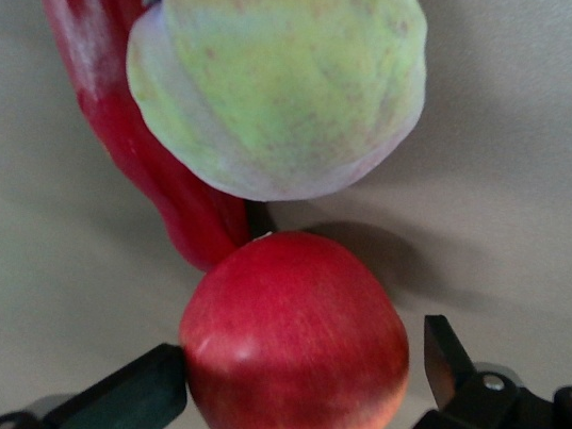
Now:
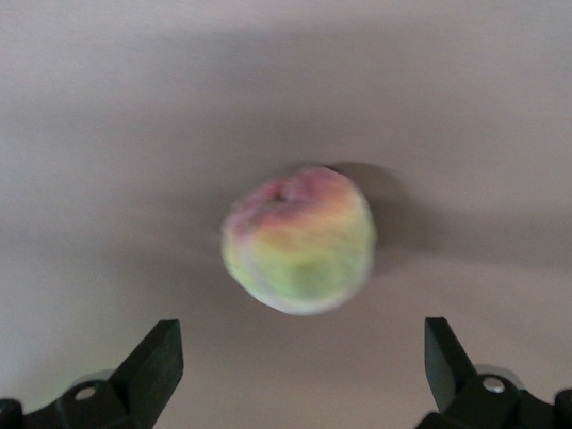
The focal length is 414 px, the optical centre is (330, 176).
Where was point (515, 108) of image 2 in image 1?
out of view
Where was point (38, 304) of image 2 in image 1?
out of view
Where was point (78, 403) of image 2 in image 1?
on the gripper
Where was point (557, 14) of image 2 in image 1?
out of view
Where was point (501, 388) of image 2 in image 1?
on the gripper
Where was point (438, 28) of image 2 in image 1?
out of view
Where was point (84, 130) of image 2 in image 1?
out of view
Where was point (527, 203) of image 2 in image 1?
out of view
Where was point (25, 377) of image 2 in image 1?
out of view
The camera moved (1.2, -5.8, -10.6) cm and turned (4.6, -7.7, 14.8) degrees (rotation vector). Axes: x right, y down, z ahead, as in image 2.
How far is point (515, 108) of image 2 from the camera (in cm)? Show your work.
In image 1: out of view, so can't triangulate
Estimated depth ≈ 20.1 cm
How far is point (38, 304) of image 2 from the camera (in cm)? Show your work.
In image 1: out of view, so can't triangulate
Estimated depth ≈ 37.5 cm
